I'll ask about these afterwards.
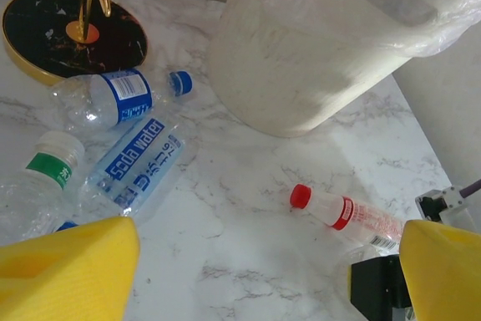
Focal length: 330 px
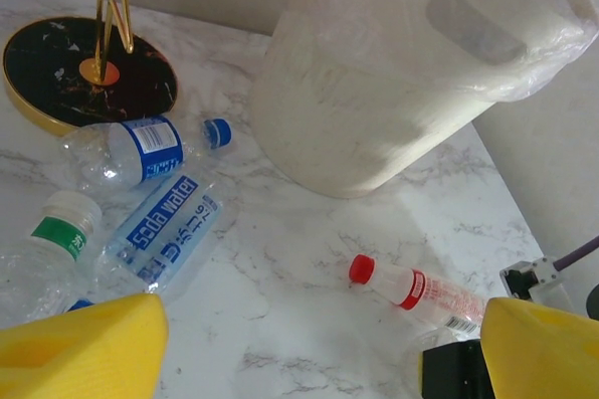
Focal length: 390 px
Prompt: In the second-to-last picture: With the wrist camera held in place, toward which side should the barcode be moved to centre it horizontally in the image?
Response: right

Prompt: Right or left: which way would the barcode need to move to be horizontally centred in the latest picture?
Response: right

